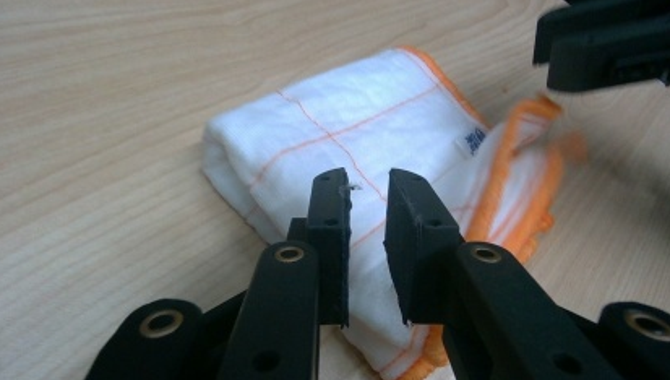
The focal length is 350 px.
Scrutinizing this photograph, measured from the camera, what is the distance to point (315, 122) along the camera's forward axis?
0.153 m

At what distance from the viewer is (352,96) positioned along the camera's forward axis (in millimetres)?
171

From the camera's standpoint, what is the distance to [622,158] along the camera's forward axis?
0.820ft

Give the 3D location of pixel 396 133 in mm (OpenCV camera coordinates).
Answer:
(29, -27, 169)

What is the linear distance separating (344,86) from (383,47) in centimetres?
9.2

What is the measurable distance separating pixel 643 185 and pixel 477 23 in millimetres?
178

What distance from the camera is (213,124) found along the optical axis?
0.137 meters

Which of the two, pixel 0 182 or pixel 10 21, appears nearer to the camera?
pixel 0 182

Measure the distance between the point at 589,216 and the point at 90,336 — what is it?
252 millimetres

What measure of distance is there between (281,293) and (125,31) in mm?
199

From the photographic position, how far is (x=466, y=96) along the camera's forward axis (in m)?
0.240

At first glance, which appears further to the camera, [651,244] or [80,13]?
[651,244]

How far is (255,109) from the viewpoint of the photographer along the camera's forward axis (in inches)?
5.76

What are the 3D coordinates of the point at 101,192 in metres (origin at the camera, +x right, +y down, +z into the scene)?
(-0.094, 0.001, 0.140)

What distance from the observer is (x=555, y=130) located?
9.71 inches

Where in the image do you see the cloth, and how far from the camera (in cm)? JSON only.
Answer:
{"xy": [354, 146], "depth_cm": 15.4}

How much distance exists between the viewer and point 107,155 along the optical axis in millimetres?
150

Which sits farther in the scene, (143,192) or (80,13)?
(80,13)
